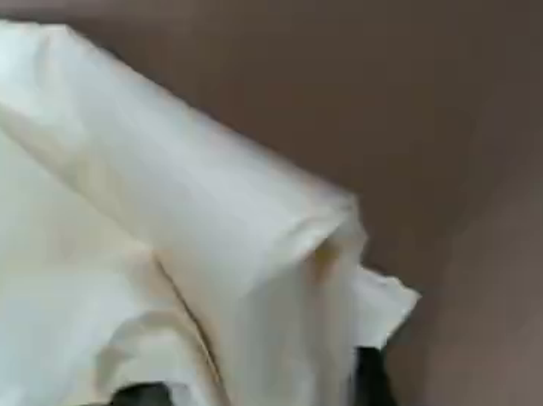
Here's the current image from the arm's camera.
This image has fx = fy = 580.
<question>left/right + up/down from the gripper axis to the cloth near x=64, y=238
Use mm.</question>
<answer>The gripper should go 56 millimetres left and 35 millimetres up.</answer>
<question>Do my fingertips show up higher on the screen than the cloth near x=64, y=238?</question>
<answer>No.</answer>
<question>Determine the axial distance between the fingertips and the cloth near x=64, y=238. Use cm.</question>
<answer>The cloth near x=64, y=238: 0.8 centimetres.</answer>
